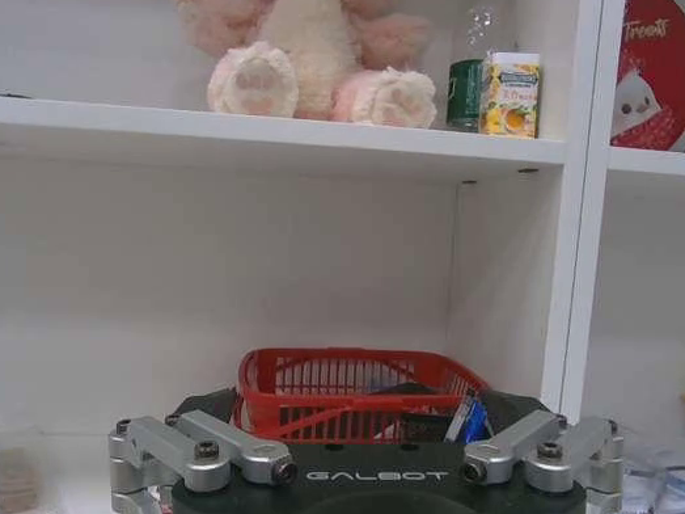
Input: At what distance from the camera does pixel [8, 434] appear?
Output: 56.4 centimeters
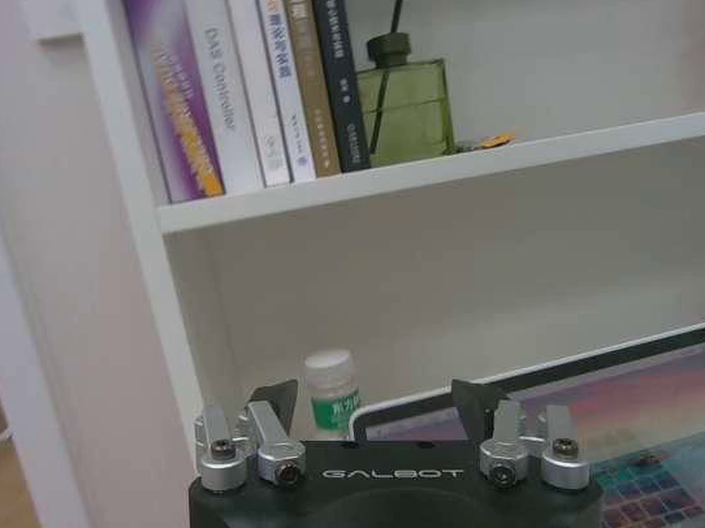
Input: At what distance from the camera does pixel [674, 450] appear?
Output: 35.6 centimeters
